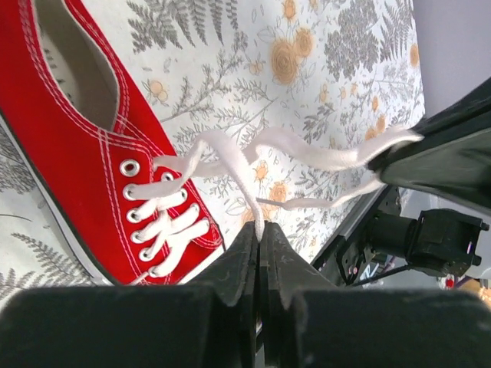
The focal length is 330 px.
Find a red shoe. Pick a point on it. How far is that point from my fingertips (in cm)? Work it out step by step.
Where the fingertips would meet: at (263, 229), depth ≈ 14.9 cm
Red shoe: at (51, 80), depth ≈ 14.8 cm
Forward = object depth − fingertip depth = 14.8 − 14.9 = -0.1 cm
Right of the fingertips ≈ -9.6 cm
Down from the fingertips ≈ -6.7 cm
Total distance = √(forward² + right² + down²) = √((-0.1)² + (-9.6)² + (-6.7)²) = 11.7 cm
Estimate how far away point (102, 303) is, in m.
0.032
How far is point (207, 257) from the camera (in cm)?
24.5
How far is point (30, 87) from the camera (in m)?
0.150
